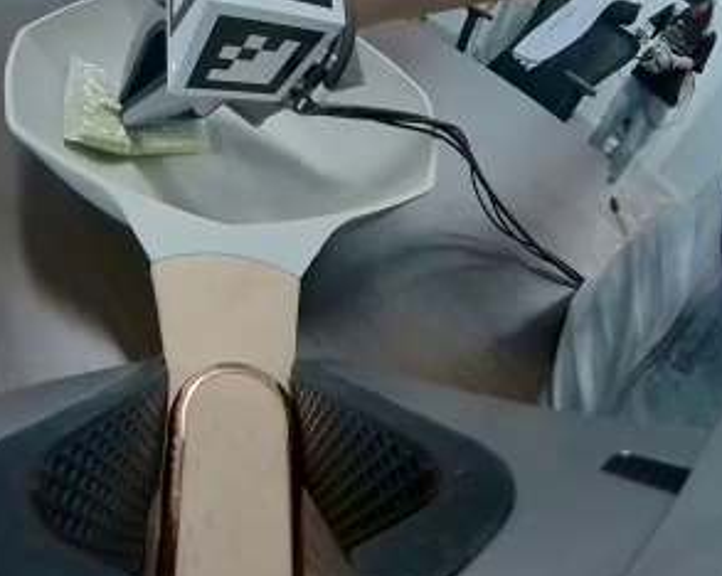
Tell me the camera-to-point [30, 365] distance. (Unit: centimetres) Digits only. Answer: 14.8
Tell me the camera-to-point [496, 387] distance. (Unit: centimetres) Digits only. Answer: 27.7
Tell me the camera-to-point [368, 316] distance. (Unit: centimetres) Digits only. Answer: 26.2
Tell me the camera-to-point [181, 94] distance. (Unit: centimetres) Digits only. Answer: 14.6
